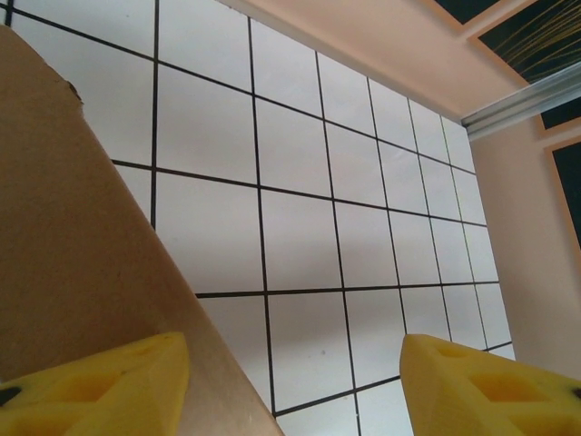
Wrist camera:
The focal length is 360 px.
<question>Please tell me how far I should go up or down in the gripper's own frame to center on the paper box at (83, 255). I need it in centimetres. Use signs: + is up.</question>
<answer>2.1</answer>
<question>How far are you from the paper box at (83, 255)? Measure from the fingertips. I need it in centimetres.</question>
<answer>6.2</answer>
